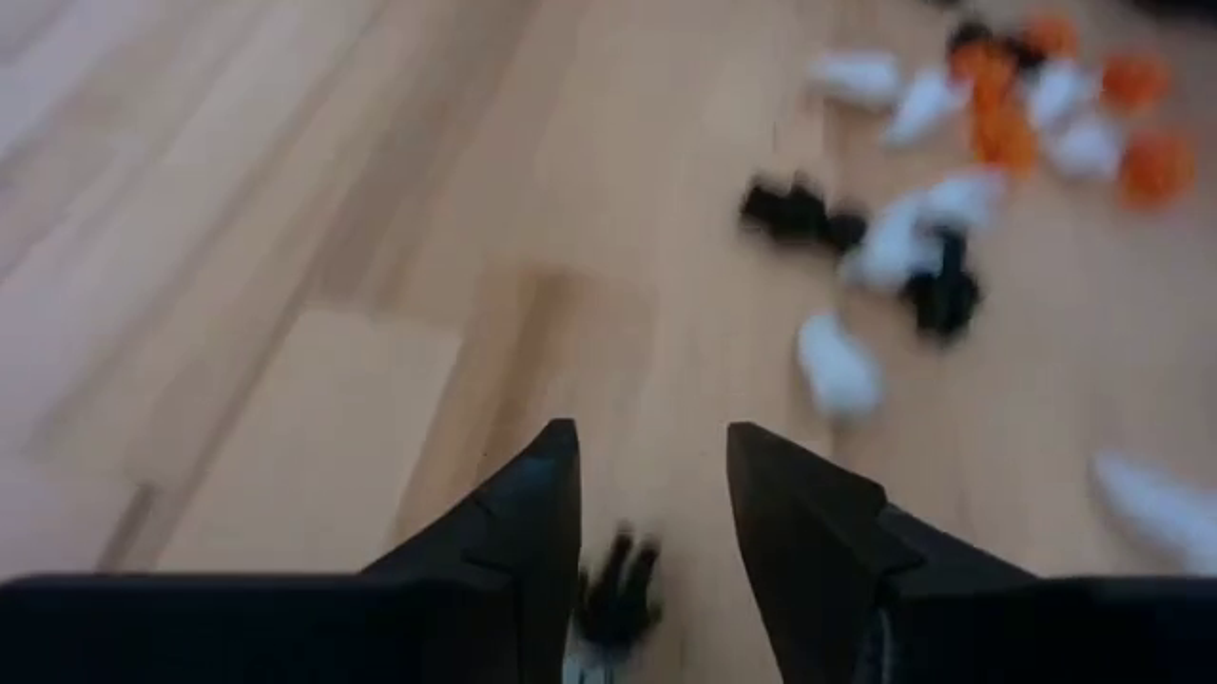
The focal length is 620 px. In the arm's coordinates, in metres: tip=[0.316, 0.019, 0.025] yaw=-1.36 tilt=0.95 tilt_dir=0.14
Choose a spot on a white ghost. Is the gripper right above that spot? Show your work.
White ghost: pixel (839, 363)
Spot straight below the gripper: (646, 513)
Offset right in the image ≈ 0.048 m
Offset up in the image ≈ 0.036 m
Image right, in the arm's axes = (cos(yaw), sin(yaw)) = (cos(-1.36), sin(-1.36)) = (0.209, -0.978)
Image up, in the arm's axes = (-sin(yaw), cos(yaw)) = (0.978, 0.209)
Move = offset right · image right + offset up · image up = 0.048 · (0.209, -0.978) + 0.036 · (0.978, 0.209) = (0.045, -0.039) m
Goal = tip + move = (0.316, 0.019) + (0.045, -0.039) = (0.361, -0.020) m
Length of the move = √(0.045² + (-0.039)²) = 0.060 m
Lined up (within 0.02 m)? 0.060 ≥ 0.02, so no
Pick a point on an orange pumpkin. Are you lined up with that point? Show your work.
Orange pumpkin: pixel (1160, 158)
Spot straight below the gripper: (646, 513)
Offset right in the image ≈ 0.169 m
Offset up in the image ≈ 0.114 m
Image right, in the arm's axes = (cos(yaw), sin(yaw)) = (cos(-1.36), sin(-1.36)) = (0.209, -0.978)
Image up, in the arm's axes = (-sin(yaw), cos(yaw)) = (0.978, 0.209)
Move = offset right · image right + offset up · image up = 0.169 · (0.209, -0.978) + 0.114 · (0.978, 0.209) = (0.147, -0.141) m
Goal = tip + move = (0.316, 0.019) + (0.147, -0.141) = (0.463, -0.122) m
Length of the move = √(0.147² + (-0.141)²) = 0.204 m
Lined up (within 0.02 m)? 0.204 ≥ 0.02, so no
